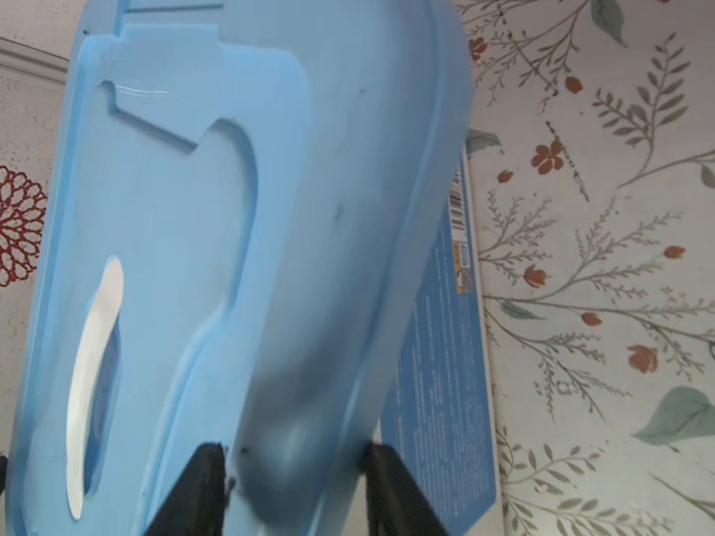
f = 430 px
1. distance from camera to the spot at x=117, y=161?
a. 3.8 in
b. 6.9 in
b
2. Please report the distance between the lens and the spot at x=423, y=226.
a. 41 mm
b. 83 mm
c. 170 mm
b
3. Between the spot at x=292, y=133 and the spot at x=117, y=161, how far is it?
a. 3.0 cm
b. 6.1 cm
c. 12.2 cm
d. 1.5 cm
c
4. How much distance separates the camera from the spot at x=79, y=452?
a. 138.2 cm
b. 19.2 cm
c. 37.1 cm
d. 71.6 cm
b
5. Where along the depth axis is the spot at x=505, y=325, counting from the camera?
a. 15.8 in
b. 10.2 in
b
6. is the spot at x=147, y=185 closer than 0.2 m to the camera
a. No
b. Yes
b
